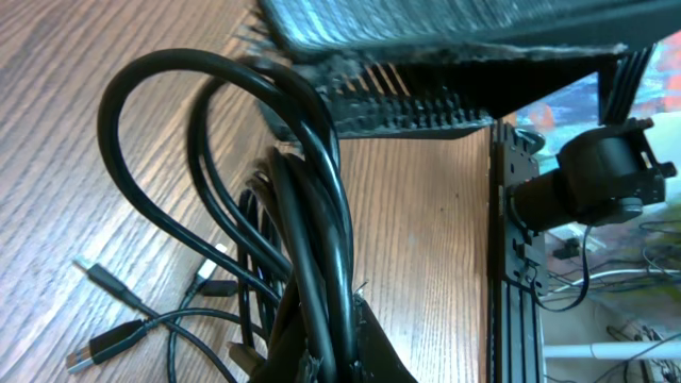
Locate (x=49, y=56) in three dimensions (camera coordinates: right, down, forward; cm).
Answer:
(-22.7, -10.5, 26.5)

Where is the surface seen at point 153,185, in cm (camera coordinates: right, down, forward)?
(-14.5, -0.5, 26.6)

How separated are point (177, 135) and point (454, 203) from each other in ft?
1.02

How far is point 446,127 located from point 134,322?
8.95 inches

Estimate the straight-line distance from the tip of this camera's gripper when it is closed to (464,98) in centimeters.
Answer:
8.1

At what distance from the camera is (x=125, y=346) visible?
0.22 m

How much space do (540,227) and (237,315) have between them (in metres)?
0.34

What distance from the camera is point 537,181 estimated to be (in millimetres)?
392

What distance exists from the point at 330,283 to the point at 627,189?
1.131 ft

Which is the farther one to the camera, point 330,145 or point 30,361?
point 30,361

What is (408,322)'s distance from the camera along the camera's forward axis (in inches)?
12.84

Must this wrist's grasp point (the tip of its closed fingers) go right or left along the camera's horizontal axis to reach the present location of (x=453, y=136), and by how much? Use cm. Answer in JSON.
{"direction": "right", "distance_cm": 4.3}

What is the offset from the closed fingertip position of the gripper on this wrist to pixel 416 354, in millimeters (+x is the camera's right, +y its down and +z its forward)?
(70, 117, 222)

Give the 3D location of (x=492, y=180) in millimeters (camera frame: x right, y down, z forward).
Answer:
(202, -16, 464)

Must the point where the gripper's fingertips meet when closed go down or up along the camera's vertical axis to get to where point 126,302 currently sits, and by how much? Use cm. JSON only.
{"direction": "down", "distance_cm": 4.0}

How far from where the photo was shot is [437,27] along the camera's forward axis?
5.6cm

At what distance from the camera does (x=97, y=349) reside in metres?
0.21

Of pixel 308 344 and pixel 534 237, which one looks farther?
pixel 534 237

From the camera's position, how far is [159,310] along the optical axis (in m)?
0.24

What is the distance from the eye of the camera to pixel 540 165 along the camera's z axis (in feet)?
1.66

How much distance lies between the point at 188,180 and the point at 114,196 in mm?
53

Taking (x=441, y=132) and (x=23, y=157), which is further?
(x=23, y=157)

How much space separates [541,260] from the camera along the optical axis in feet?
1.34

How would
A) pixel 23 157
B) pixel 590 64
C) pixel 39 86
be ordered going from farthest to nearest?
pixel 39 86 > pixel 23 157 > pixel 590 64

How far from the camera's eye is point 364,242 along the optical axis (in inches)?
13.28

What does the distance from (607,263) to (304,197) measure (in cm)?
167.2

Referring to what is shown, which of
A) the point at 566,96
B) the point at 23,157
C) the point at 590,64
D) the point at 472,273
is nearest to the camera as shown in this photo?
the point at 590,64
